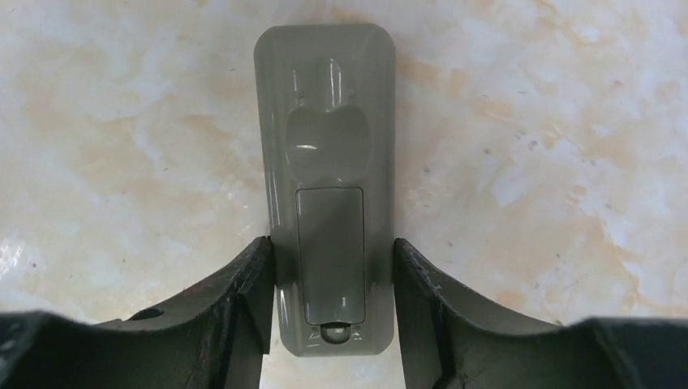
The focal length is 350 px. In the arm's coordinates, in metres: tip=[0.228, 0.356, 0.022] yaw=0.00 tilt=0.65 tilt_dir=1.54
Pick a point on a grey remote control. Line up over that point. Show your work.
Grey remote control: pixel (328, 170)
Going straight down, the gripper lands at: (334, 245)
Error right in the image: about -0.003 m
Error up in the image: about 0.034 m
Image right, in the arm's axes = (cos(yaw), sin(yaw)) = (cos(0.00), sin(0.00)) = (1.000, 0.000)
Image up, in the arm's axes = (-sin(yaw), cos(yaw)) = (0.000, 1.000)
Move = error right * image right + error up * image up = -0.003 * (1.000, 0.000) + 0.034 * (0.000, 1.000) = (-0.003, 0.034) m
Target = tip + move = (0.228, 0.356) + (-0.003, 0.034) = (0.225, 0.390) m
Distance to move = sqrt((-0.003)^2 + 0.034^2) = 0.034 m
Lined up before moving (within 0.02 m)? 0.034 >= 0.02, so no
